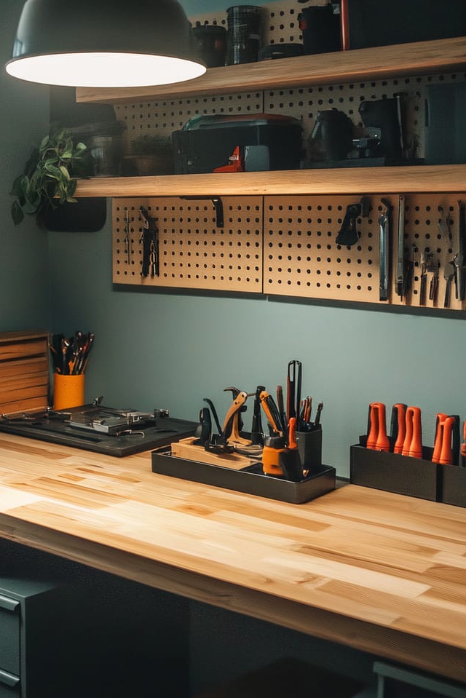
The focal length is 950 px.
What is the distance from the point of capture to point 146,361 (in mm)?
3271

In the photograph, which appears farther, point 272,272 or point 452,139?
point 272,272

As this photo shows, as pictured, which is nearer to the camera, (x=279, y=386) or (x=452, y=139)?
(x=452, y=139)

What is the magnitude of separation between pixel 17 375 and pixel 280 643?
1.25 meters

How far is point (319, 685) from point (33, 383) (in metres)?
1.44

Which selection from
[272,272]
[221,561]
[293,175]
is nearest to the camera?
[221,561]

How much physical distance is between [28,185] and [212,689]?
1.68m

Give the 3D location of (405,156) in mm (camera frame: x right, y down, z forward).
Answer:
(455, -508, 2499)

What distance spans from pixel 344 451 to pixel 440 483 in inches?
16.5

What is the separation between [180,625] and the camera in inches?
121

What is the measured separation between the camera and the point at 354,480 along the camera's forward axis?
2554 millimetres

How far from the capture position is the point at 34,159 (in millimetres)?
3257

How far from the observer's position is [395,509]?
2.35 metres

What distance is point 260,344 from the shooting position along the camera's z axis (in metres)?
2.94

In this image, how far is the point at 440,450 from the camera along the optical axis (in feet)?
7.91

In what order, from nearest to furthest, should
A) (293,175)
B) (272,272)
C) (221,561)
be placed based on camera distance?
(221,561), (293,175), (272,272)

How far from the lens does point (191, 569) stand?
6.41 feet

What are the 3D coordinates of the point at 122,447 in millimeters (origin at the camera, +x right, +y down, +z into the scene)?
(-324, 290, 2813)

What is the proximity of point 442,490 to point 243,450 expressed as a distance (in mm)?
547

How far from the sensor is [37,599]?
2453 millimetres

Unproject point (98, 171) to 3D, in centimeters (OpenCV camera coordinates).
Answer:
(-43, -57, 300)

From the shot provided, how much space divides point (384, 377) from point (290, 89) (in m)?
0.87
